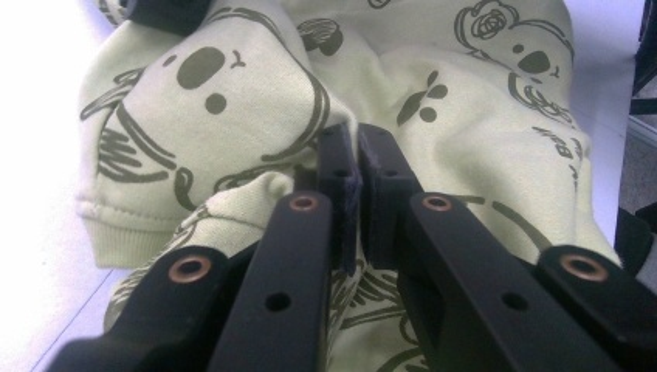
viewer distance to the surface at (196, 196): 0.091 m
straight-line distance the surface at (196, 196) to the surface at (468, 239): 0.068 m
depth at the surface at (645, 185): 1.134 m
